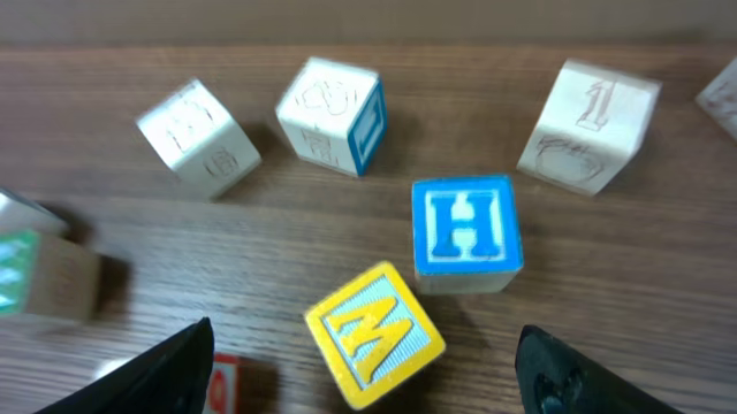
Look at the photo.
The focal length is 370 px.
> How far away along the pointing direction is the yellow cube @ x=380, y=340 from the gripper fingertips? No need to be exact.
1 cm
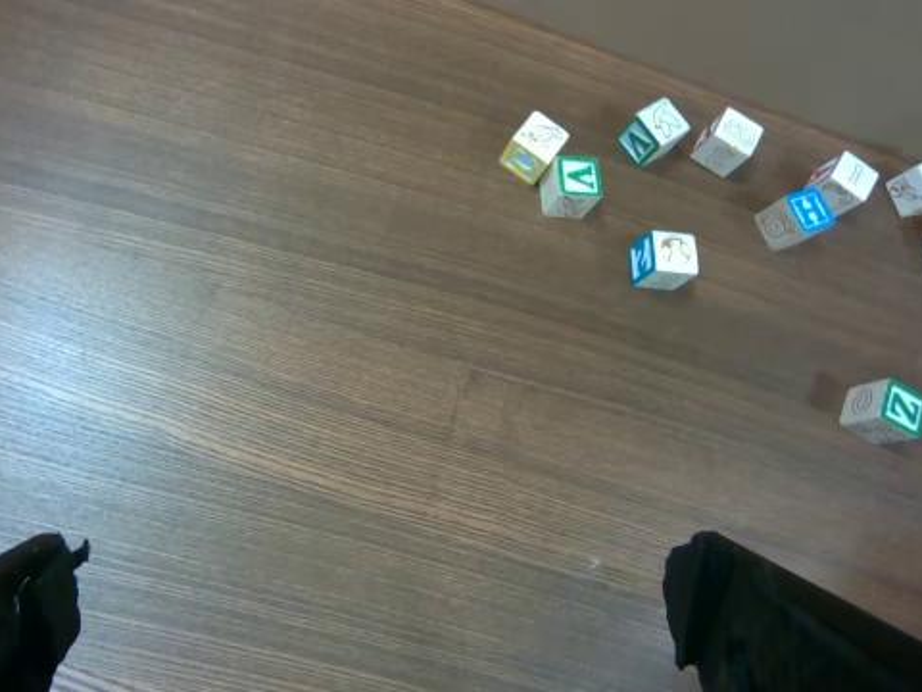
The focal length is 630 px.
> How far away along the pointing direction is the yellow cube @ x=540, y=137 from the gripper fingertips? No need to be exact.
37 cm
